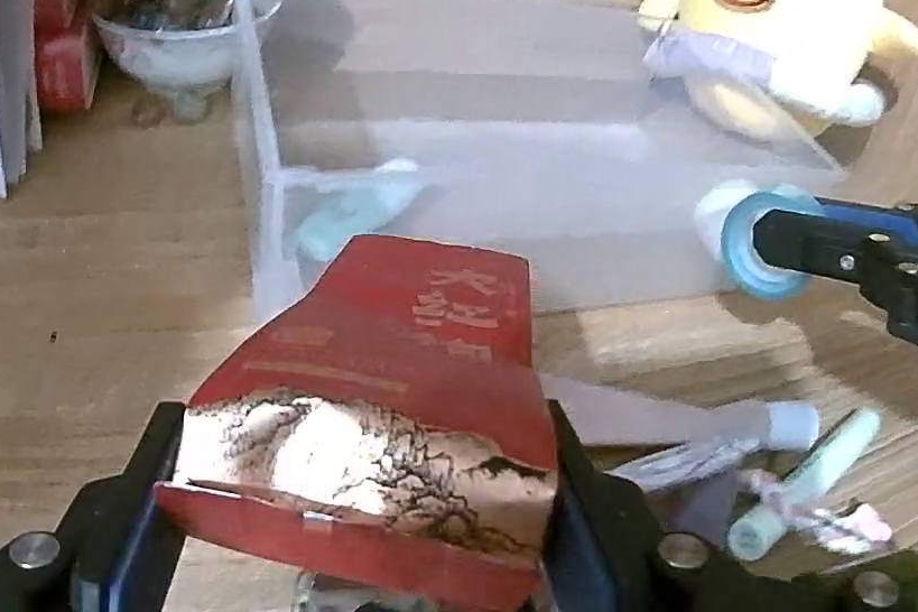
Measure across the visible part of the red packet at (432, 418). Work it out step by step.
Actual size: about 5.1 cm
Edge pixels: (222, 364), (556, 450)
Size in the image = sqrt((556 - 222)^2 + (450 - 364)^2) = 345 px
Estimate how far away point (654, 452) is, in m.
0.221
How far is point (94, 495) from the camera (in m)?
0.086
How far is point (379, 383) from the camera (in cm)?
9.9
